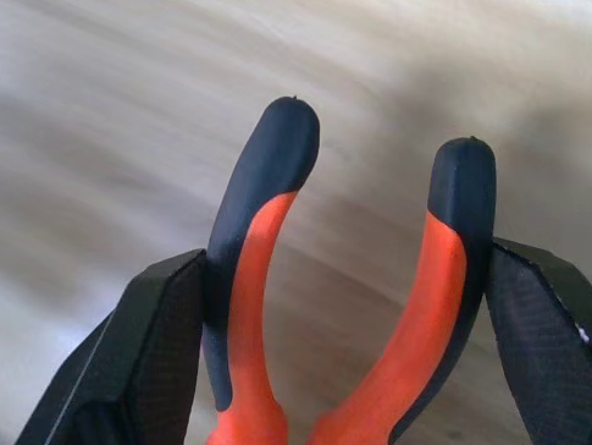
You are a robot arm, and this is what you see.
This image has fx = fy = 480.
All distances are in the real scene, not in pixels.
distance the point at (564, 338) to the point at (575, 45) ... 9.3 centimetres
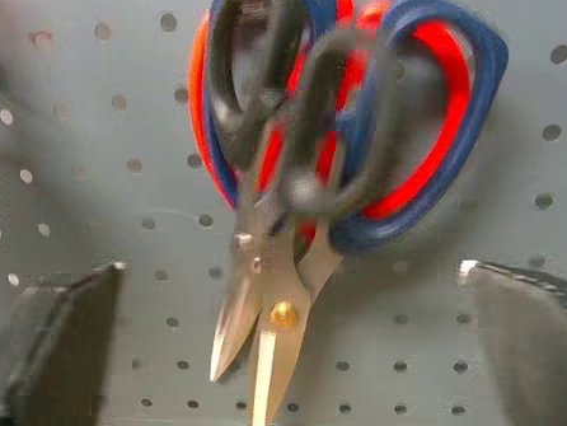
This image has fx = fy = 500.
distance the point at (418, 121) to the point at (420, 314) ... 7.7 centimetres
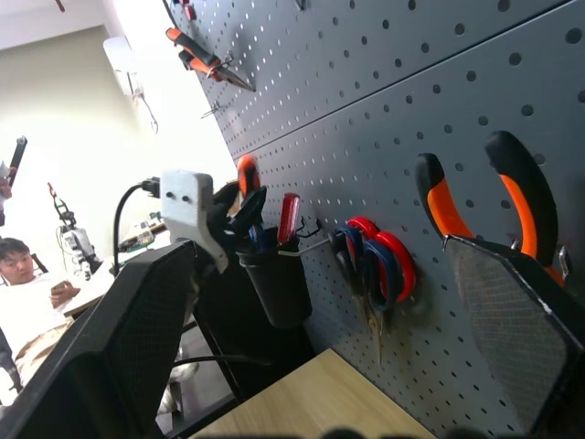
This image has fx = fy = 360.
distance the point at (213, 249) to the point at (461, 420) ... 28.6 centimetres
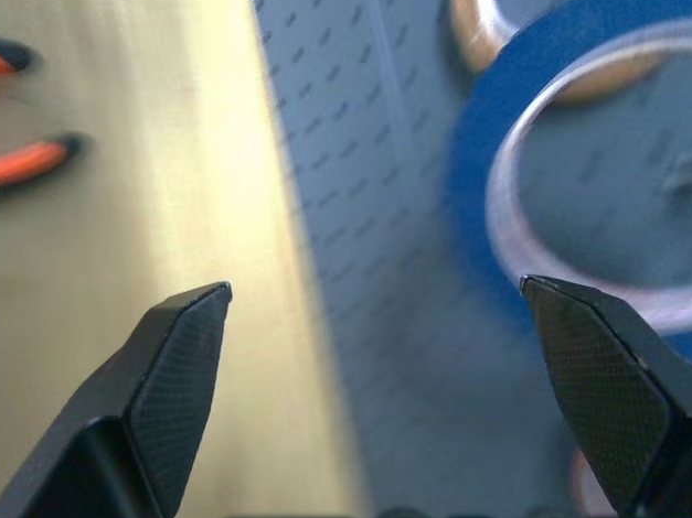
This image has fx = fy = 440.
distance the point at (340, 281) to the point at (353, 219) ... 4.2 centimetres
